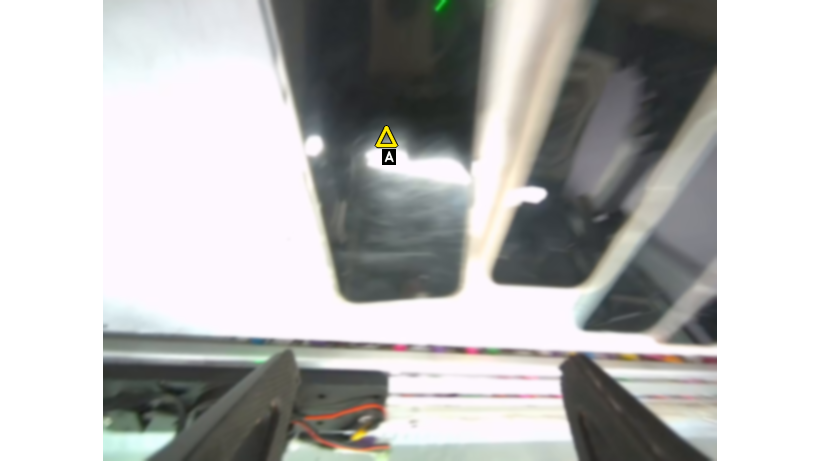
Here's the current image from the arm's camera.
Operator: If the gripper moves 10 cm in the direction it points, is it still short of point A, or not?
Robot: No
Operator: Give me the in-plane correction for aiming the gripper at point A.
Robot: 2.0 cm to the left; 6.0 cm up
